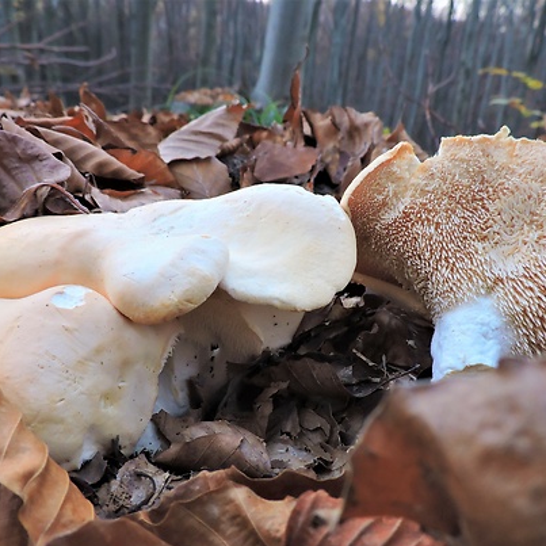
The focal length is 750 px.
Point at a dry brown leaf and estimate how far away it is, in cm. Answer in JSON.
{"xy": [0, 447], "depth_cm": 15.6}
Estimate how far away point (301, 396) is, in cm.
22.0
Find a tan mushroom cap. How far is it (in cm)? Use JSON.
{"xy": [523, 244], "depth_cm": 19.6}
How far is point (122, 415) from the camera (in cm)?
18.4
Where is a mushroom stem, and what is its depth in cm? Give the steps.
Pixel: (469, 338)
Opposite edges: (432, 362), (503, 316)
Size in pixels = sqrt((503 - 432)^2 + (362 - 316)^2) = 85 px
Actual size: about 2.3 cm
Depth = focal length * actual size / size in pixels = 750 * 2.3 / 85 = 20.3 cm
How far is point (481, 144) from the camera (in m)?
0.198
